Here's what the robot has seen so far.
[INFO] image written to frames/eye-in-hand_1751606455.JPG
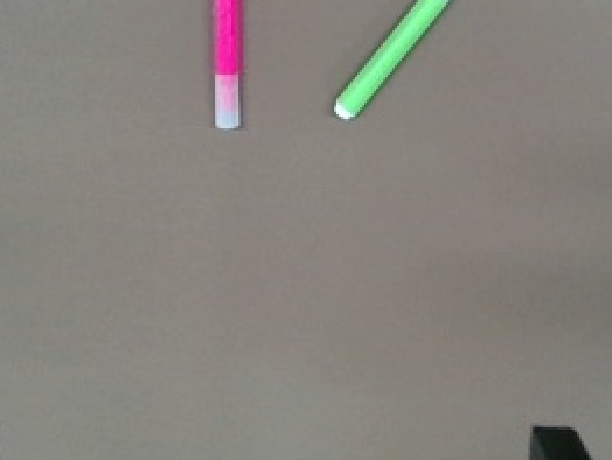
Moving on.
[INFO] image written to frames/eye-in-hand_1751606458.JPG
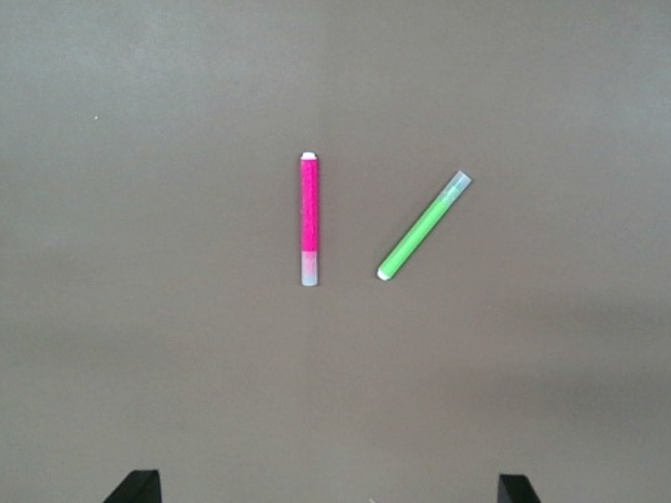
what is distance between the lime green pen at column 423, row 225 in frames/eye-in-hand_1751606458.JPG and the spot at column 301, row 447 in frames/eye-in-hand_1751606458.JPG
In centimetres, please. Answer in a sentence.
The segment joining the lime green pen at column 423, row 225 in frames/eye-in-hand_1751606458.JPG and the spot at column 301, row 447 in frames/eye-in-hand_1751606458.JPG has a length of 28.4 cm.
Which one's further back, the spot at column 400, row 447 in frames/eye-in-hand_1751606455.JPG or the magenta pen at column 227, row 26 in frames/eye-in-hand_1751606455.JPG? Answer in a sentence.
Of the two, the spot at column 400, row 447 in frames/eye-in-hand_1751606455.JPG and the magenta pen at column 227, row 26 in frames/eye-in-hand_1751606455.JPG, the farther is the spot at column 400, row 447 in frames/eye-in-hand_1751606455.JPG.
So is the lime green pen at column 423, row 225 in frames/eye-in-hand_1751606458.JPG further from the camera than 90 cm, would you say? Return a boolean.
False
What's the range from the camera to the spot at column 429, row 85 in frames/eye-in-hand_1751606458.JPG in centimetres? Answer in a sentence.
Measured from the camera, the spot at column 429, row 85 in frames/eye-in-hand_1751606458.JPG is 55.2 cm away.
